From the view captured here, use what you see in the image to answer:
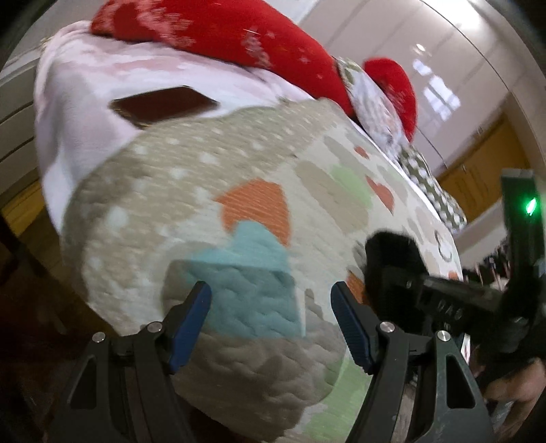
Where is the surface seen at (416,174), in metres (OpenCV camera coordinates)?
(0.545, -0.203, 0.633)

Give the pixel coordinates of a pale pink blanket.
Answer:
[78, 102]

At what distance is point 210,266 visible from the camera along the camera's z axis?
5.01 inches

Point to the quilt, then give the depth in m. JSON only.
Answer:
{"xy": [212, 190], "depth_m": 0.155}

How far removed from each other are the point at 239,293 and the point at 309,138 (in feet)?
0.990

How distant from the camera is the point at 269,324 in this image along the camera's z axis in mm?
134

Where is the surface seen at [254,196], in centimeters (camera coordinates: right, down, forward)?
(-1.5, -2.9, 18.4)

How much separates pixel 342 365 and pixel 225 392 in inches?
3.81

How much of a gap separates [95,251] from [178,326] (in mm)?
84

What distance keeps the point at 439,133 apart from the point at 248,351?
237.8cm

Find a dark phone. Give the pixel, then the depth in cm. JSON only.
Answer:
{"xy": [163, 103], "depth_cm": 20.3}

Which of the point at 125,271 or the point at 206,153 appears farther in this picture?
the point at 206,153

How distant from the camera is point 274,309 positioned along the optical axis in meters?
0.142

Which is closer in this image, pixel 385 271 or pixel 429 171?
pixel 385 271

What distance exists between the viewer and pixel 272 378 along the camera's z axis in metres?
0.114

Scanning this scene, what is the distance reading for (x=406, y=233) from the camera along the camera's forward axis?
1.138ft

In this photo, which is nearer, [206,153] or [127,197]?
[127,197]

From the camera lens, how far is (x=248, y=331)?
0.124 metres

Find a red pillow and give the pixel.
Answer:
(218, 30)

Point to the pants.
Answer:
(389, 245)

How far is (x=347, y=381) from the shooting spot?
0.434 ft

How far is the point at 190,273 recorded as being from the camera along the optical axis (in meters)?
0.120
